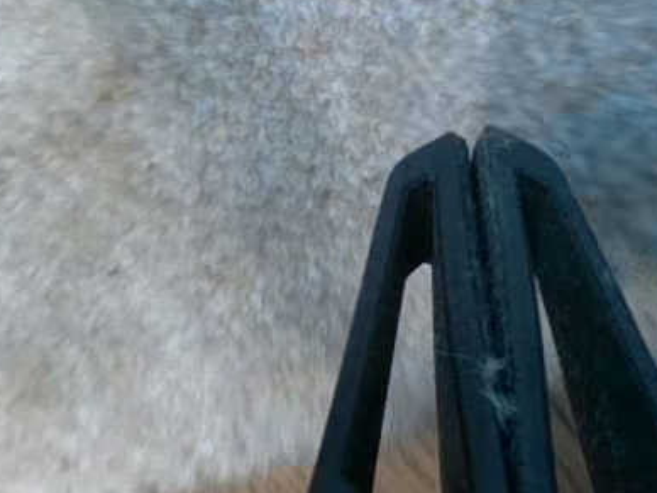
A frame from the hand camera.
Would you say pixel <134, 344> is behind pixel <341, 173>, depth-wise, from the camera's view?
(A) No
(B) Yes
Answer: (B) Yes
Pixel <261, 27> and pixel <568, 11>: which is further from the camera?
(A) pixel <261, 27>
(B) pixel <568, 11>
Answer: (A) pixel <261, 27>
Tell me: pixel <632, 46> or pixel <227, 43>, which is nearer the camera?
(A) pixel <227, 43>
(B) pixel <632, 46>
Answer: (B) pixel <632, 46>
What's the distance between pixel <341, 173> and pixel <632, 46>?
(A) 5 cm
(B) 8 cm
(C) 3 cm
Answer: (A) 5 cm
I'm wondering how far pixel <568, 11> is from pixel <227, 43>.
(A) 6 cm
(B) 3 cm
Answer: (A) 6 cm
